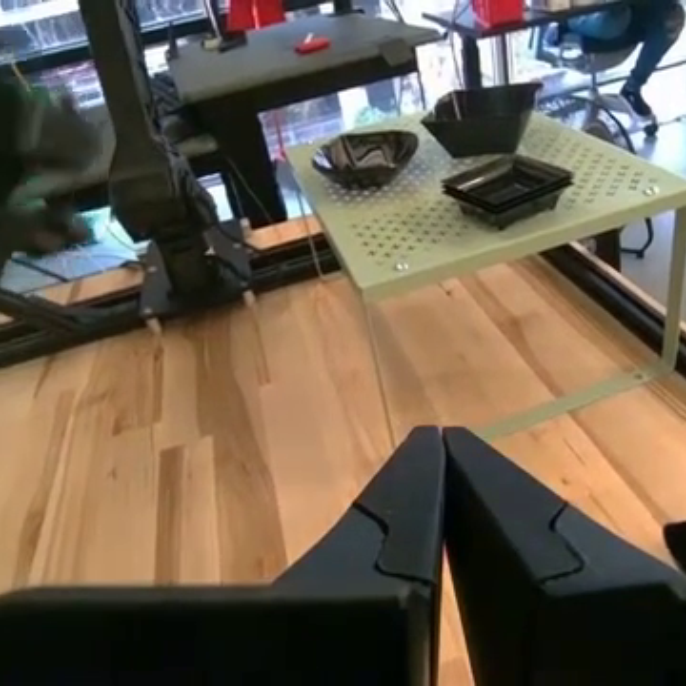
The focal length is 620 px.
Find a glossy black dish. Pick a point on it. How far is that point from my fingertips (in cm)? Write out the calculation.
Where the fingertips would meet: pixel (449, 452), depth: about 10.9 cm
Glossy black dish: pixel (363, 161), depth: about 48.1 cm
Ahead = object depth - fingertip depth = 48.1 - 10.9 = 37.2 cm
Right of the fingertips: about -3.1 cm
Down from the fingertips: about -16.3 cm
Distance = sqrt(ahead^2 + right^2 + down^2) = sqrt(37.2^2 + (-3.1)^2 + (-16.3)^2) = 40.7 cm
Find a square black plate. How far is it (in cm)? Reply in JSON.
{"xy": [515, 180], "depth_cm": 40.5}
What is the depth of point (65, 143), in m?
0.345
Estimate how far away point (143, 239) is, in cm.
64.4
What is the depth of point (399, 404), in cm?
50.0
